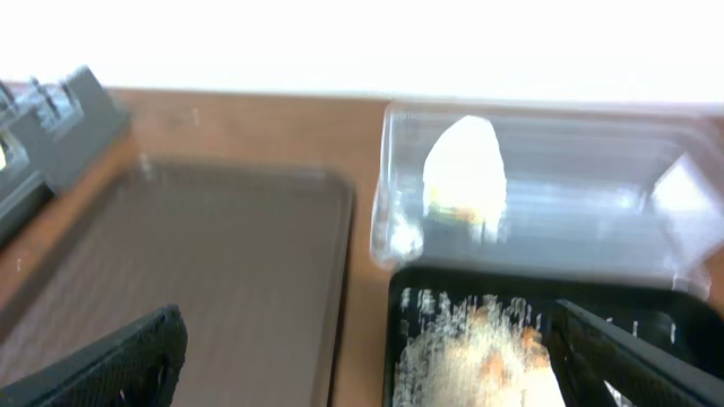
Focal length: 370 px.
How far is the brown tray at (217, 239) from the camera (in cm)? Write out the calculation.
Actual size ≈ 30.2 cm
Opposite edges: (34, 277), (341, 293)
Size in the image = √((341 − 34)² + (293 − 277)²) = 307 px
Depth = focal length × actual size ÷ size in the image = 370 × 30.2 ÷ 307 = 36.4 cm
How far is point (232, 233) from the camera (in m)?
0.394
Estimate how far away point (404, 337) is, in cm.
31.8
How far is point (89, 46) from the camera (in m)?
0.590
